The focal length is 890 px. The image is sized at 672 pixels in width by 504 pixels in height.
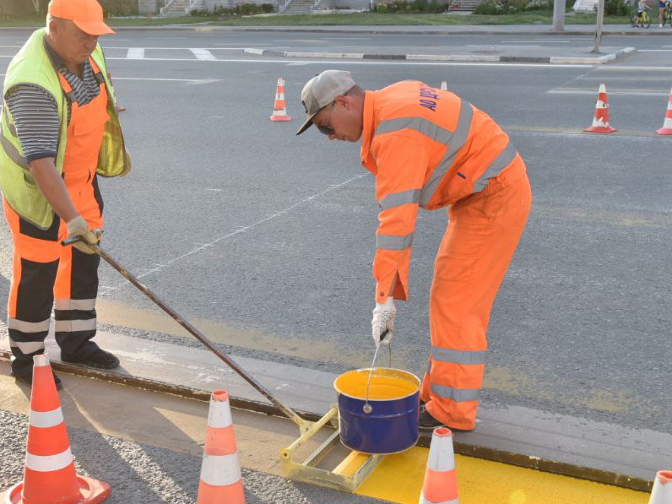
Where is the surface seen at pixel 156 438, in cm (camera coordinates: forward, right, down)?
(393, -81, 84)

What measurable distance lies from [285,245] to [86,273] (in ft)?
7.79

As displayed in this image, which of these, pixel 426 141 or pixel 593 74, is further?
pixel 593 74

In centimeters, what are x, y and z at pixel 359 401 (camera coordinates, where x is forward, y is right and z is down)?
(358, 9, 60)

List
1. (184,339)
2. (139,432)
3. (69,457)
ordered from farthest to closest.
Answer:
1. (184,339)
2. (139,432)
3. (69,457)

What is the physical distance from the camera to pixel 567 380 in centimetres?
459

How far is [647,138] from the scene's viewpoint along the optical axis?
10962 mm

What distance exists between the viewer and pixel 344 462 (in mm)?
3730

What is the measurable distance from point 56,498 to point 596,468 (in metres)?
2.14

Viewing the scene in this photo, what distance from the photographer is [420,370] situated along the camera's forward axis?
4.71 meters

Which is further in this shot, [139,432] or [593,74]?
[593,74]

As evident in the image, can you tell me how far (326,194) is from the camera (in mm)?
8473

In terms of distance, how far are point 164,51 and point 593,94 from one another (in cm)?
1372

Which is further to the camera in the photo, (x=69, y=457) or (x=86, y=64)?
(x=86, y=64)

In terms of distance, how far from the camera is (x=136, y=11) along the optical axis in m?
54.1

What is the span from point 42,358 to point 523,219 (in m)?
2.09

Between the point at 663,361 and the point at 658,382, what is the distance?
282mm

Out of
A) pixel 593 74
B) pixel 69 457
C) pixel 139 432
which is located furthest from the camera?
pixel 593 74

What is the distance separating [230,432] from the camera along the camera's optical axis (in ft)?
10.1

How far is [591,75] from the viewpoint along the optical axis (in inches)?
688

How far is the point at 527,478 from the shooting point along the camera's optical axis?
3.68 metres

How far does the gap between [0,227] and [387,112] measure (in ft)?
16.1

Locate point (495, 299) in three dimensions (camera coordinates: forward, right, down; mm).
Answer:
(5780, 1016, 304)
